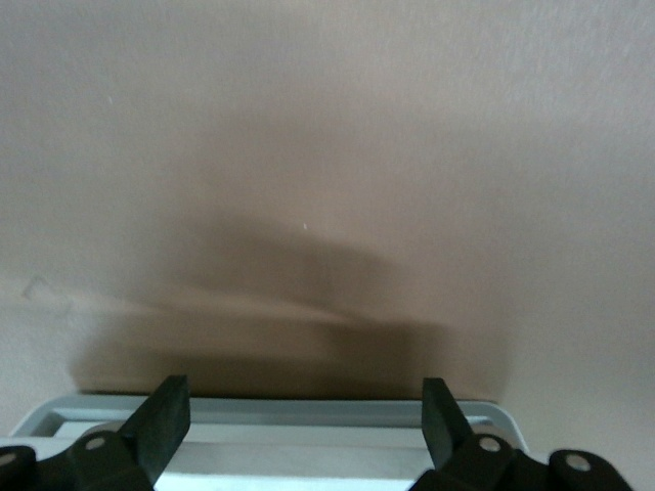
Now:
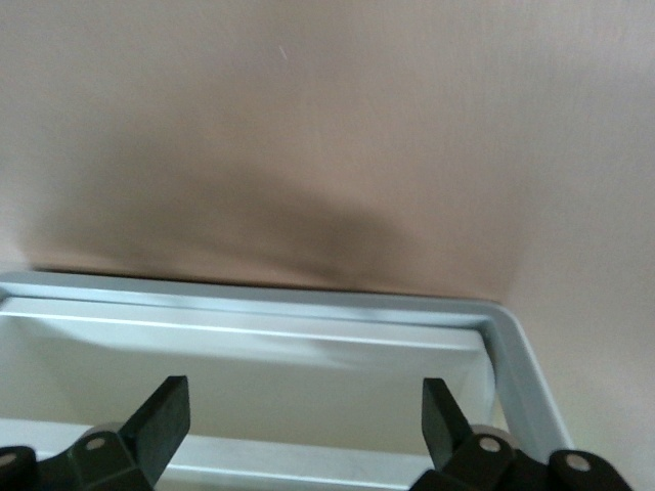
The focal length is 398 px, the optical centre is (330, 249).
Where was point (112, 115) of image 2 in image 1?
[163, 272]
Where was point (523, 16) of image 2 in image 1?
[485, 198]
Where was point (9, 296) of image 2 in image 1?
[64, 421]
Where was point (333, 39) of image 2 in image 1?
[342, 217]
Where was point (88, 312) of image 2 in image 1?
hidden
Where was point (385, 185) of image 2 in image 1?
[389, 315]
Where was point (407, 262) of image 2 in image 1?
[412, 372]
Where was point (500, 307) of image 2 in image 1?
[498, 406]
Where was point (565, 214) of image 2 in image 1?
[540, 329]
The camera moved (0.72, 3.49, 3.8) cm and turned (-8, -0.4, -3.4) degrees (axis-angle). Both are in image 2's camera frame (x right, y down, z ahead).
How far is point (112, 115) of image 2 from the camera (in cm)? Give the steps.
Match in image 1: (163, 272)
Lens distortion: small
Without the rotation = (163, 272) rotated by (8, 0.4, 3.4) degrees = (166, 206)
Parallax in y = 206 - 115 = 91 px
Pixels from centre = 206 - 249 = -43 px
Depth = (focal length * move down - pixels from centre * move ahead) / parallax = (398 * 3.49 - (-43) * 3.8) / 91 = (1389.02 - (-163.4)) / 91 = 1552.42 / 91 = 17.1 cm
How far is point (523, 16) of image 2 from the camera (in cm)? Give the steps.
Match in image 1: (485, 198)
Lens distortion: small
Without the rotation = (485, 198) rotated by (8, 0.4, 3.4) degrees = (497, 150)
Parallax in y = 150 - 16 = 134 px
Pixels from centre = 150 - 249 = -99 px
Depth = (focal length * move down - pixels from centre * move ahead) / parallax = (398 * 3.49 - (-99) * 3.8) / 134 = (1389.02 - (-376.2)) / 134 = 1765.22 / 134 = 13.2 cm
